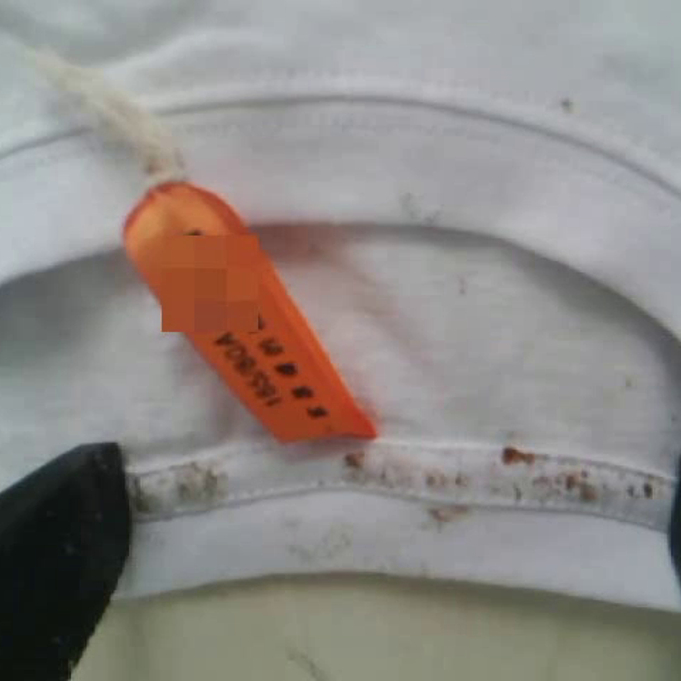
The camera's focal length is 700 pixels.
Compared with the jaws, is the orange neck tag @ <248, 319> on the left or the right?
left
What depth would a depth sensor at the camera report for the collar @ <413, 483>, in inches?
4.9 inches
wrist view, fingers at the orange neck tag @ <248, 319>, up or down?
up
